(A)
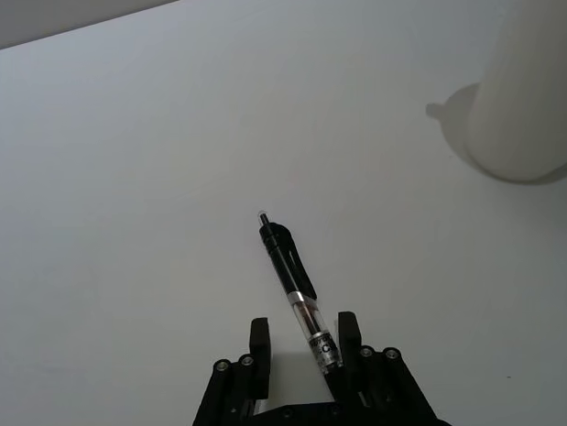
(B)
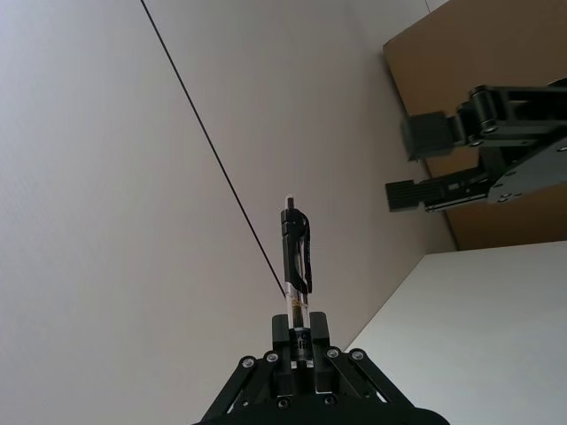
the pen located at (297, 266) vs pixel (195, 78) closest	The pen located at (297, 266).
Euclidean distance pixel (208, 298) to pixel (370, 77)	0.663 meters.
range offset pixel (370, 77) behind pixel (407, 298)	0.134 meters.
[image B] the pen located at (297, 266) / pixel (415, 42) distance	0.815 meters.
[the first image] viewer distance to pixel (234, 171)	0.241 meters.
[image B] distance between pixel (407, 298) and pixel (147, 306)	0.521 meters.
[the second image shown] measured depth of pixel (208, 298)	0.490 meters.
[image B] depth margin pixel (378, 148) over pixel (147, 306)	0.402 meters.
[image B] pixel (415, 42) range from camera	0.814 meters.
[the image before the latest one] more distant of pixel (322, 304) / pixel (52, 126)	Pixel (52, 126).
